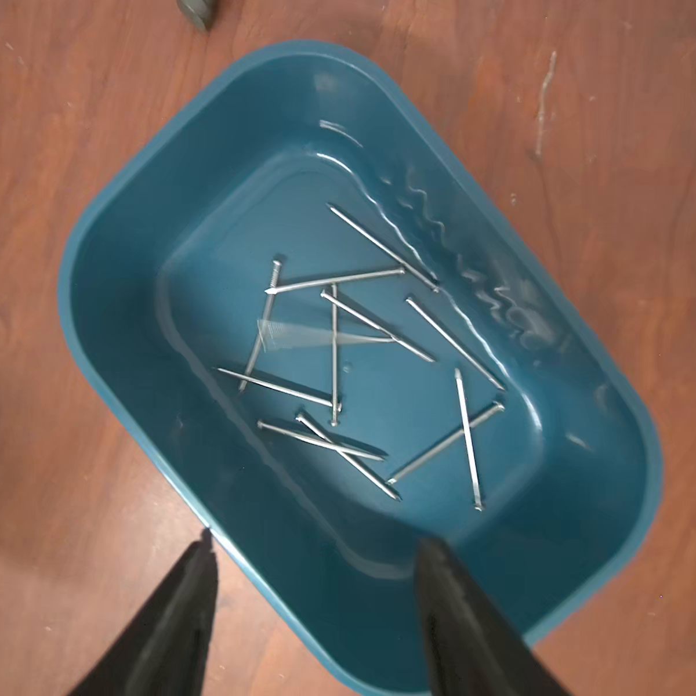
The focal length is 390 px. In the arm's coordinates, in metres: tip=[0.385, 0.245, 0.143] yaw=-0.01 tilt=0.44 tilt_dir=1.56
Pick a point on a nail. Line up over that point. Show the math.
Nail: at (263, 426)
Where the gripper would land: (322, 432)
Offset right in the picture ≈ -0.034 m
Offset up in the picture ≈ 0.003 m
Picture right, in the arm's axes = (cos(yaw), sin(yaw)) = (cos(-0.01), sin(-0.01)) = (1.000, -0.010)
Picture up, in the arm's axes = (-sin(yaw), cos(yaw)) = (0.010, 1.000)
Move = offset right * picture right + offset up * picture up = -0.034 * (1.000, -0.010) + 0.003 * (0.010, 1.000) = (-0.034, 0.003) m
Goal = tip + move = (0.385, 0.245) + (-0.034, 0.003) = (0.351, 0.248) m
Distance to move = sqrt((-0.034)^2 + 0.003^2) = 0.034 m
Lined up to begin with (within 0.02 m)? 0.034 >= 0.02, so no
